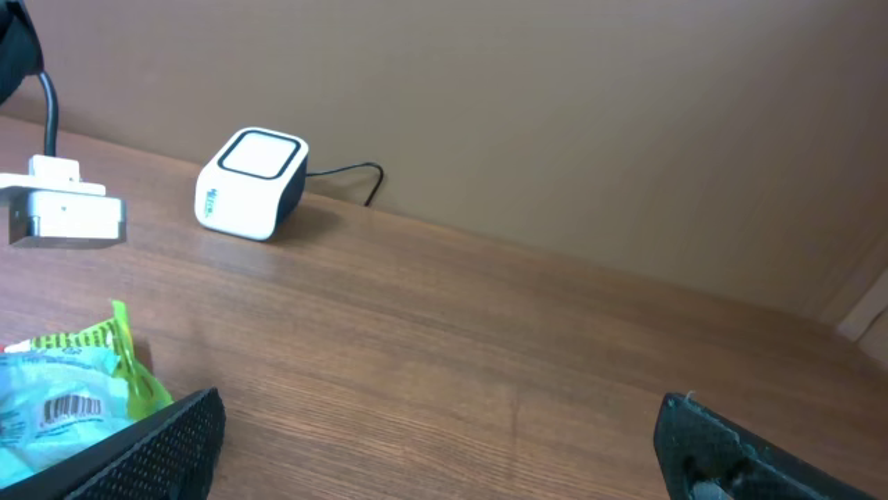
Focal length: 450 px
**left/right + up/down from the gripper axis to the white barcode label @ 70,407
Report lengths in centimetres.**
Left: 18.8 cm, down: 9.6 cm.

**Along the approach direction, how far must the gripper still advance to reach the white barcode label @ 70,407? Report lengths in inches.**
About 3.9 in.

